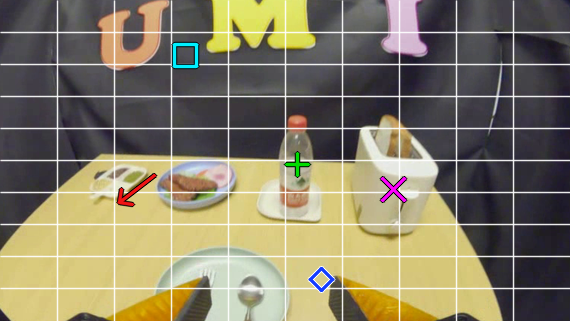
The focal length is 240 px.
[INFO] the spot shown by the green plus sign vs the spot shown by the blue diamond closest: the spot shown by the blue diamond
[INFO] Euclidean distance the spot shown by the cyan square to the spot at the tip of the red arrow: 57 cm
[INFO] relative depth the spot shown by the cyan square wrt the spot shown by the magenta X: 32 cm
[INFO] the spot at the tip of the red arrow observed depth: 51 cm
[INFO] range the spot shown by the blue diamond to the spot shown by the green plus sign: 23 cm
